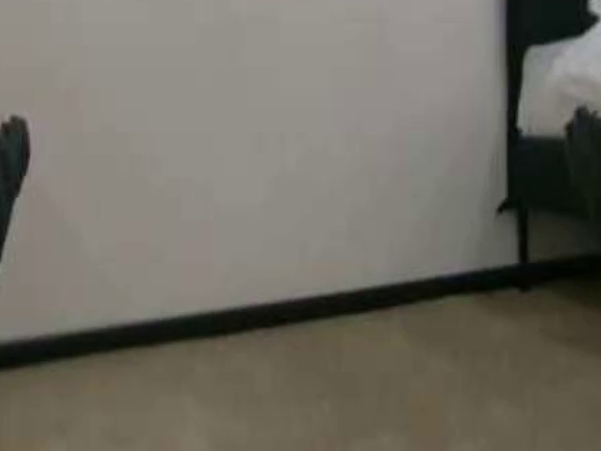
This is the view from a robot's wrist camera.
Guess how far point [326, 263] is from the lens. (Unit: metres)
1.764 m or so.
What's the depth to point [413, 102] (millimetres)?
1811 mm or so.
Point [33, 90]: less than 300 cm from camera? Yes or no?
Yes
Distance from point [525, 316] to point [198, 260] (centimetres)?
Best guess: 83.5 cm.
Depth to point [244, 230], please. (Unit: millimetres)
1681 mm.
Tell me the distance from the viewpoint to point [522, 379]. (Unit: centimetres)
Point [522, 379] sits about 139.8 cm away.
